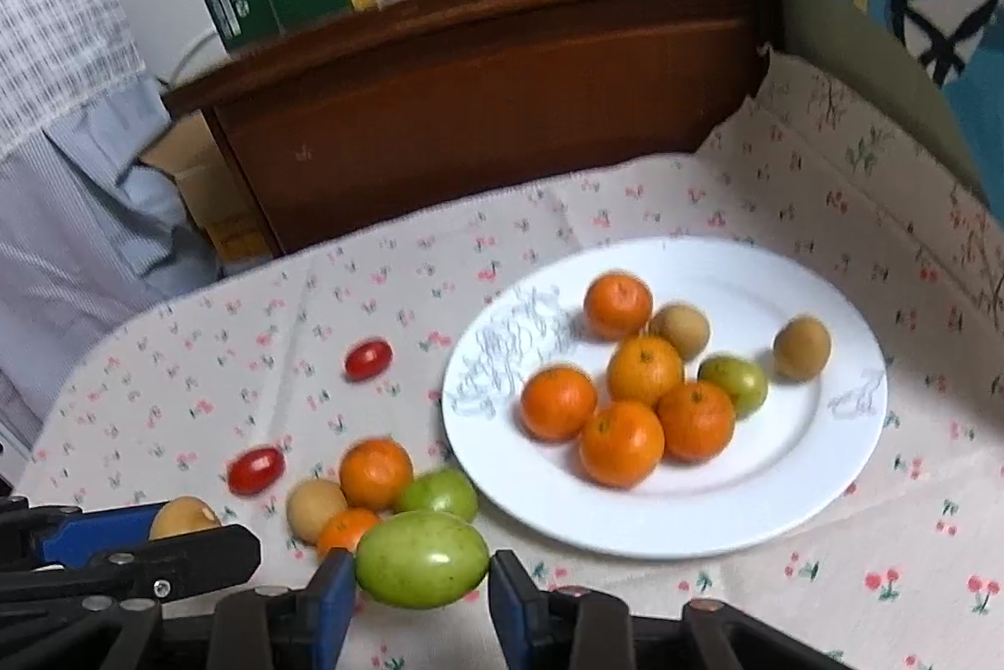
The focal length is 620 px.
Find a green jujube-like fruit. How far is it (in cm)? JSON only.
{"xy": [423, 560], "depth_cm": 14.1}
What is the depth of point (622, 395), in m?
0.24
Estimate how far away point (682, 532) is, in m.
0.20
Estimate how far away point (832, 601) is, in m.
0.17
